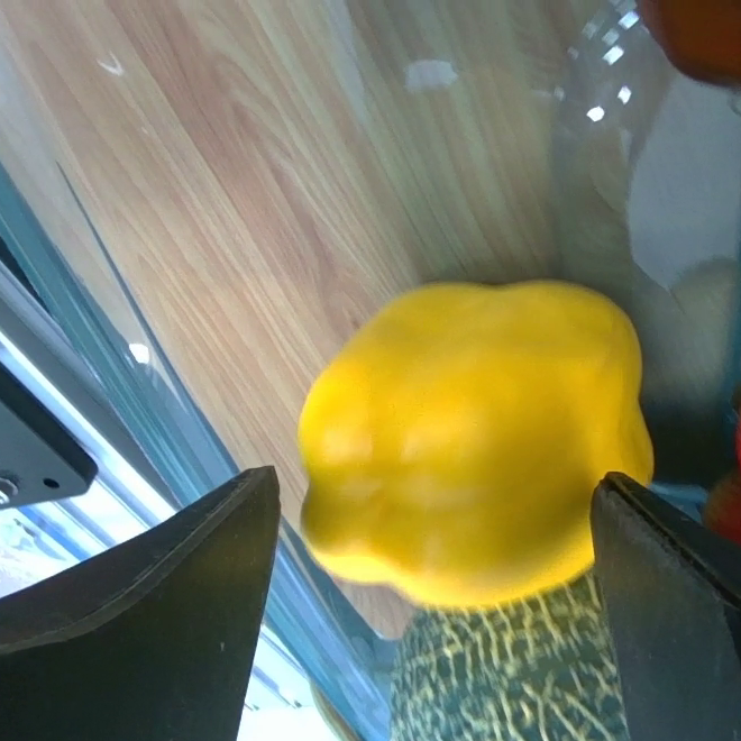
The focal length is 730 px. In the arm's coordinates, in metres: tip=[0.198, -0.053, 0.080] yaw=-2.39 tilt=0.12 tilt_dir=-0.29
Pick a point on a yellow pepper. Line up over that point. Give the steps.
Yellow pepper: at (472, 437)
Spot straight below the gripper: (428, 484)
Offset right in the image ≈ 0.009 m
Offset up in the image ≈ 0.018 m
Image right, in the arm's axes = (cos(yaw), sin(yaw)) = (cos(-2.39), sin(-2.39)) = (-0.731, -0.683)
Image up, in the arm's axes = (-sin(yaw), cos(yaw)) = (0.683, -0.731)
Move = offset right * image right + offset up * image up = 0.009 * (-0.731, -0.683) + 0.018 * (0.683, -0.731) = (0.006, -0.019) m
Target = tip + move = (0.198, -0.053) + (0.006, -0.019) = (0.204, -0.072) m
Length of the move = sqrt(0.006^2 + (-0.019)^2) = 0.01992 m
Lined up to begin with (within 0.02 m)? 0.01992 < 0.02, so yes
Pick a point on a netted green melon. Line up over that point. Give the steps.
Netted green melon: at (515, 707)
Spot straight below the gripper: (428, 484)
Offset right in the image ≈ 0.021 m
Offset up in the image ≈ -0.054 m
Image right, in the arm's axes = (cos(yaw), sin(yaw)) = (cos(-2.39), sin(-2.39)) = (-0.731, -0.683)
Image up, in the arm's axes = (-sin(yaw), cos(yaw)) = (0.683, -0.731)
Move = offset right * image right + offset up * image up = 0.021 * (-0.731, -0.683) + (-0.054) * (0.683, -0.731) = (-0.052, 0.025) m
Target = tip + move = (0.198, -0.053) + (-0.052, 0.025) = (0.146, -0.028) m
Length of the move = sqrt((-0.052)^2 + 0.025^2) = 0.058 m
Lined up to begin with (within 0.02 m)? 0.058 >= 0.02, so no
